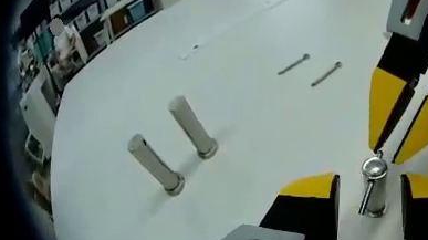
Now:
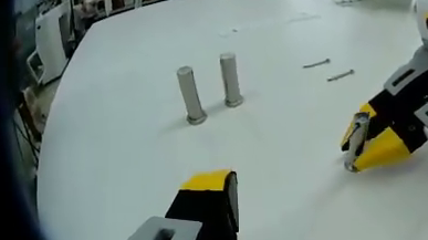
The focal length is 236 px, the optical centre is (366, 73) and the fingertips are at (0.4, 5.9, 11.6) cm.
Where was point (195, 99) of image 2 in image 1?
[161, 166]
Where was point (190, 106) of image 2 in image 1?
[160, 176]
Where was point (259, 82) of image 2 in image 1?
[231, 111]
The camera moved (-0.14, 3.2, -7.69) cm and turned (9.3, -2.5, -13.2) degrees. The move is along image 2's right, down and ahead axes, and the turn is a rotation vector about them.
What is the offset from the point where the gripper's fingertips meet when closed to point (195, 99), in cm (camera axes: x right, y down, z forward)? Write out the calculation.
Same point in image 1: (161, 166)
Lens distortion: too large to triangulate
Estimated depth: about 20.6 cm
Right of the camera: about -18.7 cm
Down from the camera: about 2.8 cm
Offset = (right, down, depth) - fingertips = (-18.7, 2.8, 20.6) - (0.4, 5.9, 11.6) = (-19.1, -3.1, 9.0) cm
Between the fingers? no
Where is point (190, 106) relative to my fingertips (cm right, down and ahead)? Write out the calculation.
Same point in image 1: (160, 176)
Lens distortion: too large to triangulate
Estimated depth: about 20.2 cm
Right of the camera: about -19.2 cm
Down from the camera: about 3.7 cm
Offset = (right, down, depth) - fingertips = (-19.2, 3.7, 20.2) - (0.4, 5.9, 11.6) = (-19.6, -2.2, 8.6) cm
Between the fingers? no
